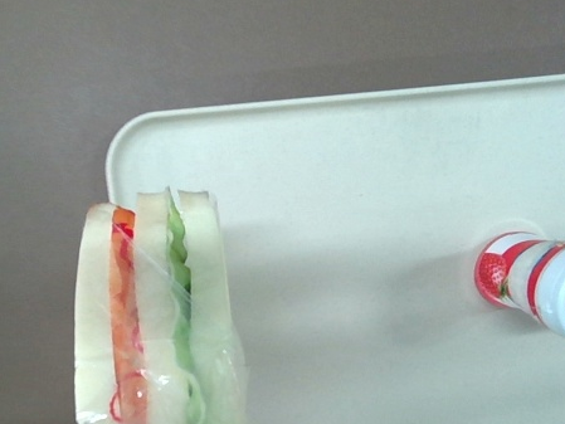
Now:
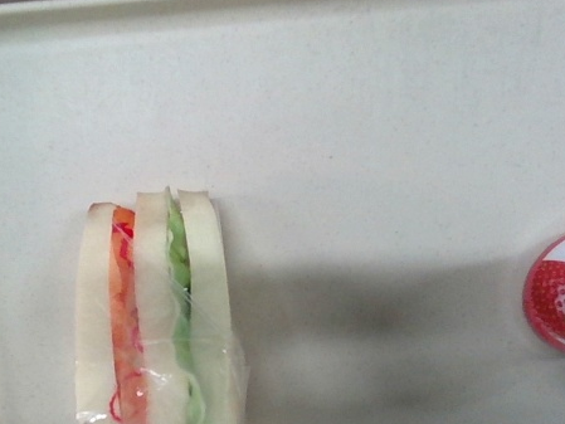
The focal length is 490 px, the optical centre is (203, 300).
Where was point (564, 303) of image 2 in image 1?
[496, 278]
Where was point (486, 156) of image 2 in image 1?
[451, 192]
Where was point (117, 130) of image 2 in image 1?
[231, 181]
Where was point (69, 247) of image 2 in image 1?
hidden
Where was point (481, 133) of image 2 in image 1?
[448, 179]
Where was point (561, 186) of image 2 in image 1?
[494, 209]
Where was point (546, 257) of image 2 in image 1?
[486, 251]
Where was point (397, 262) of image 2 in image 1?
[400, 256]
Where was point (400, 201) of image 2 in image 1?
[402, 220]
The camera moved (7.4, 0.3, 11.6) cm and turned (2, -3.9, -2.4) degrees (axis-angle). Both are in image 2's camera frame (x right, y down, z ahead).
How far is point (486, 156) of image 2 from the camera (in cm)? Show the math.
Match in image 1: (451, 192)
Lens distortion: small
With the camera's turn undone = (451, 192) rotated by (-2, 3.9, 2.4) degrees = (497, 218)
Parallax in y = 218 − 156 = 62 px
Pixels from centre = 218 − 300 = -82 px
Depth = (focal length × move down − pixels from centre × move ahead) ÷ parallax = (490 × 0.3 − (-82) × 11.6) ÷ 62 = (147 − (-951.2)) ÷ 62 = 1098.2 ÷ 62 = 17.7 cm
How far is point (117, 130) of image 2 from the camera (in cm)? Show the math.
Match in image 1: (231, 181)
Lens distortion: small
With the camera's turn undone = (231, 181) rotated by (-2, 3.9, 2.4) degrees = (269, 200)
Parallax in x = 269 − 117 = 152 px
Pixels from centre = 269 − 203 = 66 px
Depth = (focal length × move right − pixels from centre × move ahead) ÷ parallax = (490 × 7.4 − 66 × 11.6) ÷ 152 = (3626 − 765.6) ÷ 152 = 2860.4 ÷ 152 = 18.8 cm
